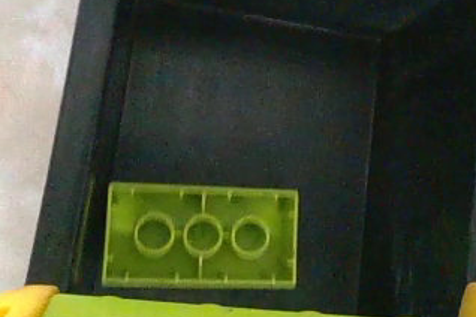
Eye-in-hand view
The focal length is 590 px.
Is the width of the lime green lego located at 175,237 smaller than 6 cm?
yes
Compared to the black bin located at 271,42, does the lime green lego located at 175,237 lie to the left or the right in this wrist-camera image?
left
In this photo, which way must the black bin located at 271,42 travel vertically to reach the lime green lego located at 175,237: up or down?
down
